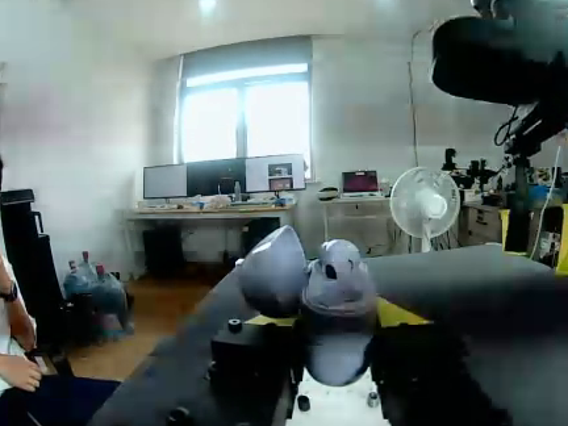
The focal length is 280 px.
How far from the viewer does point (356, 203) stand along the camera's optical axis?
2265mm

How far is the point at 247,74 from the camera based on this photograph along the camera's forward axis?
280.5 centimetres

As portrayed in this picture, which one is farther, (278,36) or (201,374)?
(278,36)

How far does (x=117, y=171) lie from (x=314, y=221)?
2070 millimetres

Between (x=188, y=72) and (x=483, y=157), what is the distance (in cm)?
357.6

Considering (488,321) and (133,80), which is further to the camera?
(133,80)

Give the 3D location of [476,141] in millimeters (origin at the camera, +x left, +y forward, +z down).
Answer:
(-2059, 2392, -767)

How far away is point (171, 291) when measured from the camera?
2.364m

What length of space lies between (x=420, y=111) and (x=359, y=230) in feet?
4.708

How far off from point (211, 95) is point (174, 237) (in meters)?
1.667

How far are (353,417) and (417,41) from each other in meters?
3.339

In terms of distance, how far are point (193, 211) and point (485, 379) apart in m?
2.258

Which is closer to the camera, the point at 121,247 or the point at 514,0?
the point at 514,0

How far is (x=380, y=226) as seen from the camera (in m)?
2.382

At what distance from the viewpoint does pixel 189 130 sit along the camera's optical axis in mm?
3065

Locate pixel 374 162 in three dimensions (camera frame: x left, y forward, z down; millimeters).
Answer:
(-909, 2676, -515)

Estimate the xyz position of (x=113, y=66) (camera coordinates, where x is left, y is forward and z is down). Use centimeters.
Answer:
(182.7, 214.3, -140.2)

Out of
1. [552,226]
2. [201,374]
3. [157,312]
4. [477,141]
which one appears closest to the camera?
[201,374]

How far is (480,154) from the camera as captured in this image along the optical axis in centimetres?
239.8

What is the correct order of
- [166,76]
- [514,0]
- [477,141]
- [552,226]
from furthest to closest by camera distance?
1. [166,76]
2. [477,141]
3. [552,226]
4. [514,0]

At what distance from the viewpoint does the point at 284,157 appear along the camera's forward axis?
252.6 cm

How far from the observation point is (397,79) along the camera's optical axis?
8.270 ft

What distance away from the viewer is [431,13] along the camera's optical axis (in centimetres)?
194.9
